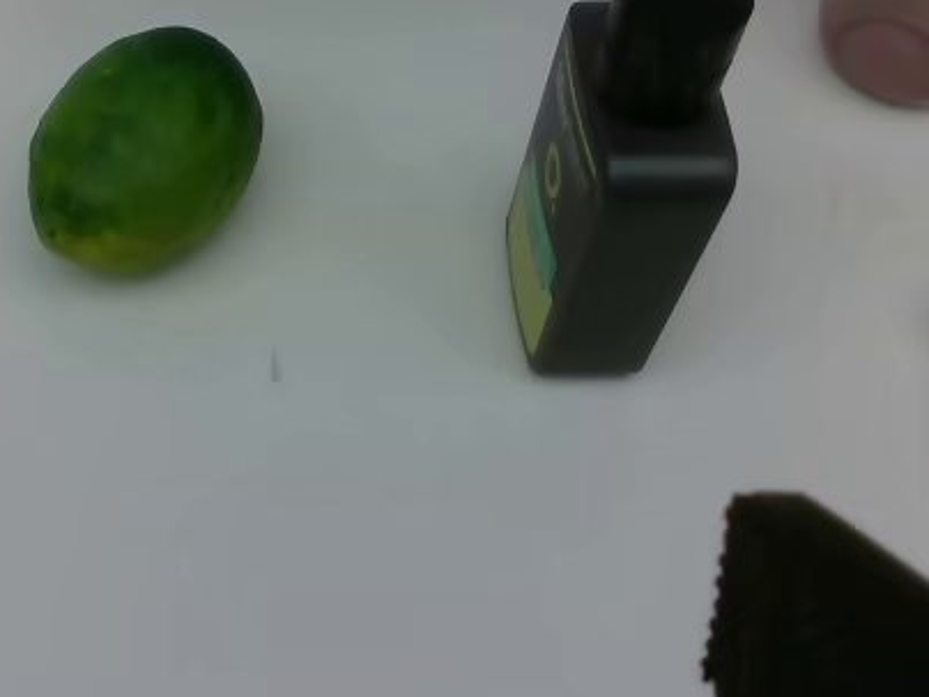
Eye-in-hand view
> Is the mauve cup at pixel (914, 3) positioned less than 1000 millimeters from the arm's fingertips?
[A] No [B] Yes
B
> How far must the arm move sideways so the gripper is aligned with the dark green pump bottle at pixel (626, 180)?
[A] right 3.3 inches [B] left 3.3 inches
A
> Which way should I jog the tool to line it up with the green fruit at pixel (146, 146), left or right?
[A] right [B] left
B
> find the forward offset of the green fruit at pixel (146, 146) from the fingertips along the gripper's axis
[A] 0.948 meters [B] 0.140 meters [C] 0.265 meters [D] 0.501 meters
C
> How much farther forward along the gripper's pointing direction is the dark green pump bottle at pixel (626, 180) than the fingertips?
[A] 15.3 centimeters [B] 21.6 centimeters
B
